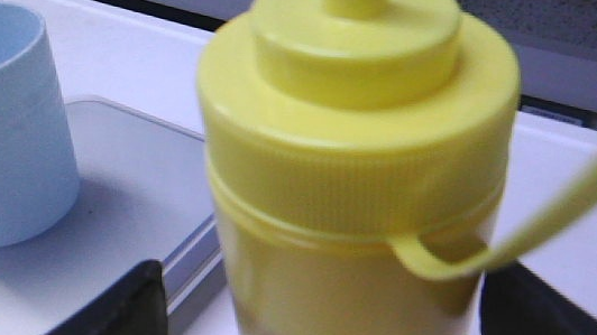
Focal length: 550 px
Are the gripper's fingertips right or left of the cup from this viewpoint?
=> right
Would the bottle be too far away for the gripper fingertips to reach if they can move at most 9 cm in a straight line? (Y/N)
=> N
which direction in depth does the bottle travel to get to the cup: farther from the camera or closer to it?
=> farther
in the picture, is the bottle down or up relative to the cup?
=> up
